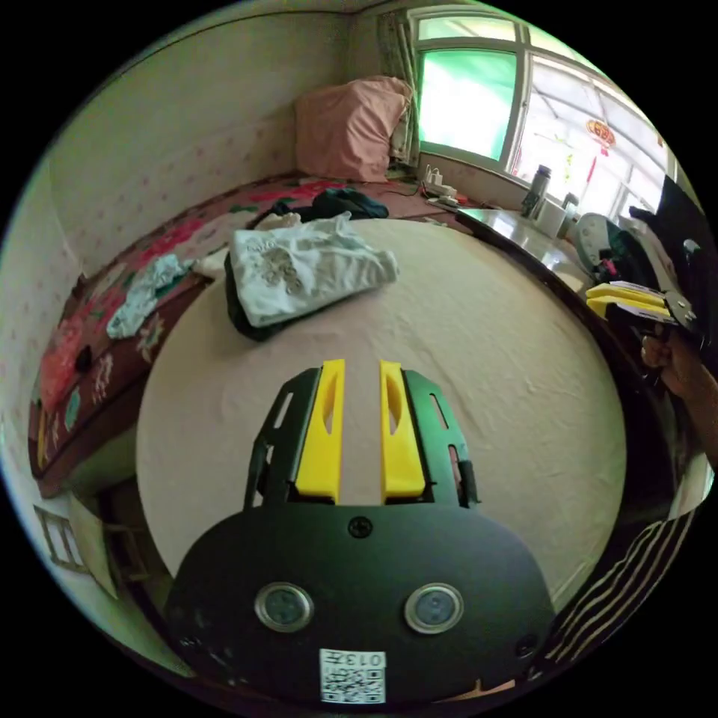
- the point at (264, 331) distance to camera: 27.7 cm
